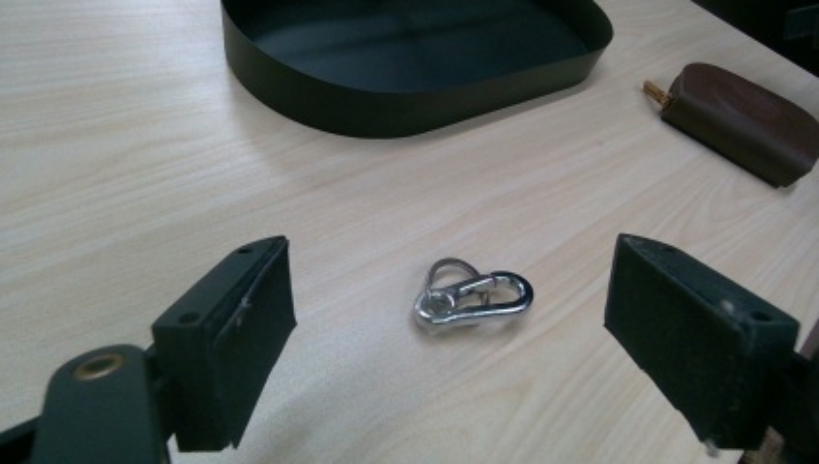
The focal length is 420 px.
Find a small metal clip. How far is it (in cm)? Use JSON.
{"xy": [441, 312], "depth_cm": 16.4}
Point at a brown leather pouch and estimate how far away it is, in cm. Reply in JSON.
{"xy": [754, 128], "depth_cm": 28.5}
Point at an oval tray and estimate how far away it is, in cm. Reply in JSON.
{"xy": [371, 68], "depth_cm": 26.0}
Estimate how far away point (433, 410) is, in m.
0.146
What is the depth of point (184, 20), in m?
0.245
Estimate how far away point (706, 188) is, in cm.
27.2
